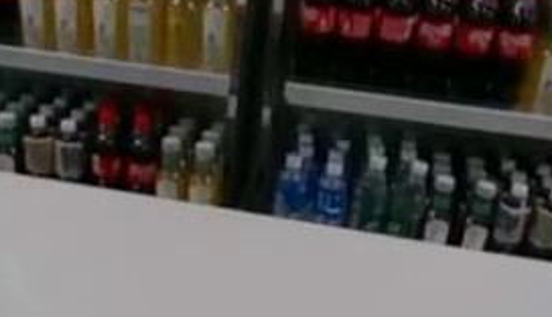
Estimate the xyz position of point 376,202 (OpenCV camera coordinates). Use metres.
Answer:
(0.201, 0.090, 1.352)

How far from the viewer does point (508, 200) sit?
1317 millimetres

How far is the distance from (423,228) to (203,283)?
94.0cm

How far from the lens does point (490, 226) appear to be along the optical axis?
1.347m

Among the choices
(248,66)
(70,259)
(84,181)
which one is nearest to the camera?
(70,259)

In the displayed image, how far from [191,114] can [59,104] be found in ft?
0.965

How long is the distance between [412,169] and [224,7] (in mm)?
478

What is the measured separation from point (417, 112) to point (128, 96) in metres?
0.645

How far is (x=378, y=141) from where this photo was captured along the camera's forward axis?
144.3cm

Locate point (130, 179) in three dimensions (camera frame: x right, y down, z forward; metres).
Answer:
(-0.306, 0.046, 1.395)

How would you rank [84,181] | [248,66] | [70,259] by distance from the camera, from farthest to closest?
1. [84,181]
2. [248,66]
3. [70,259]

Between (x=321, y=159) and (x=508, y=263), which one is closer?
(x=508, y=263)

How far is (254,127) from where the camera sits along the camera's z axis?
4.159ft

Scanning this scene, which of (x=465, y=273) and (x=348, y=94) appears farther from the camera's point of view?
(x=348, y=94)

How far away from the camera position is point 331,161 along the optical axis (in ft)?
4.590

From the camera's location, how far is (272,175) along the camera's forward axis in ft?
4.442

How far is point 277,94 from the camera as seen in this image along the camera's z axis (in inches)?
49.37

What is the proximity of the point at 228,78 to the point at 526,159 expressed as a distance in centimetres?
68.1

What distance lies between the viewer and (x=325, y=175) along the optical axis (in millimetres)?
1358

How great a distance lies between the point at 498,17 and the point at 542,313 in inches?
33.66

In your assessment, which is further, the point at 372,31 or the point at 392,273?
the point at 372,31

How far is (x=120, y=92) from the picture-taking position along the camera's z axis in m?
1.538

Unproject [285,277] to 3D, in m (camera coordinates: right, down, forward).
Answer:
(0.007, 0.092, 0.511)
